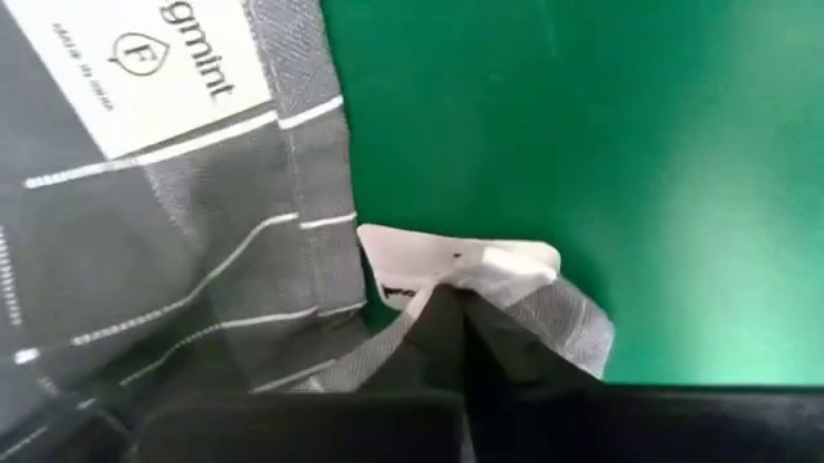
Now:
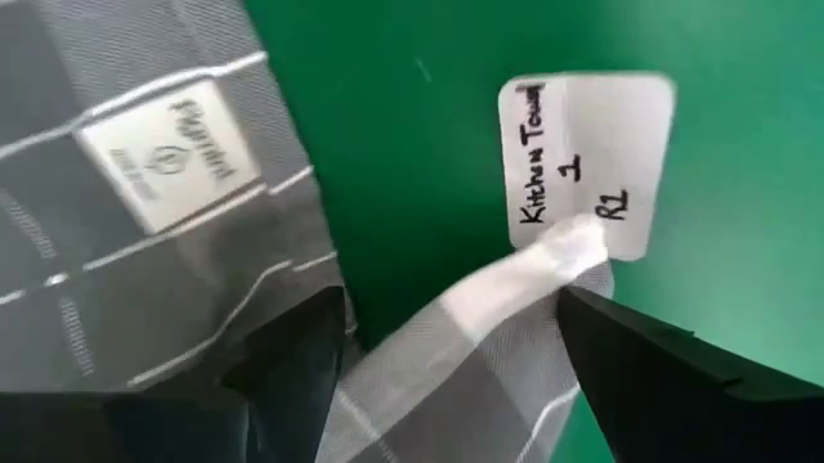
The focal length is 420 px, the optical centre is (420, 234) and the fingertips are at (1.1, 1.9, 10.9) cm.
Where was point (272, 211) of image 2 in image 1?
[281, 149]
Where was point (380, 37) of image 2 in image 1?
out of view
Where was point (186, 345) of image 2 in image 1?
[146, 305]
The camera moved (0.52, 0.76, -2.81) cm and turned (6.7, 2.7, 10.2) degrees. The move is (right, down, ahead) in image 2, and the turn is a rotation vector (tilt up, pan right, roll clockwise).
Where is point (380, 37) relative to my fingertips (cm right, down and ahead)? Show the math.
In image 1: out of view, so can't triangulate
Depth by eye ≈ 9.3 cm
Right of the camera = (x - centre x) * depth / focal length = (380 - 420) * 9.3 / 420 = -0.9 cm
Down from the camera = (y - centre y) * depth / focal length = (37 - 234) * 9.3 / 420 = -4.4 cm
Offset = (right, down, depth) - fingertips = (-0.9, -4.4, 9.3) - (1.1, 1.9, 10.9) = (-2.0, -6.3, -1.6) cm
If I closed now, would that point be between the fingertips? no
